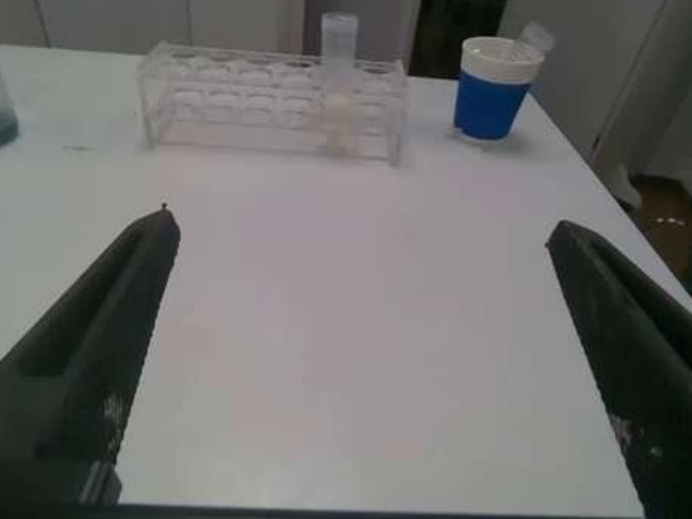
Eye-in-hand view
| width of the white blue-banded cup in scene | 6.2 centimeters |
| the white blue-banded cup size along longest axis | 9.9 centimeters |
